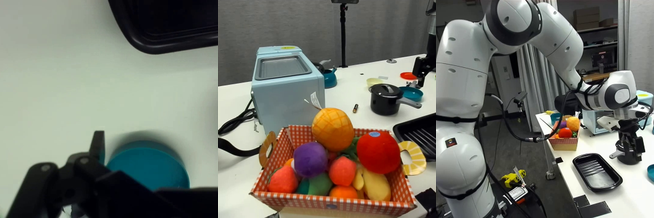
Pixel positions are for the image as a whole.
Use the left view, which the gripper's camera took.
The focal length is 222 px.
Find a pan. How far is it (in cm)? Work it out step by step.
Position in the image: (148, 166)
Opposite edges: (118, 147), (189, 183)
Apparent span = sqrt((189 - 118)^2 + (183 - 147)^2) = 80 px
Actual span ≈ 10.2 cm
Depth = focal length * actual span / apparent span = 222 * 10.2 / 80 = 28.3 cm
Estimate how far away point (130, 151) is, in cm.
30.1
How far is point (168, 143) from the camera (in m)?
0.298
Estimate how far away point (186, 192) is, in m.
0.095
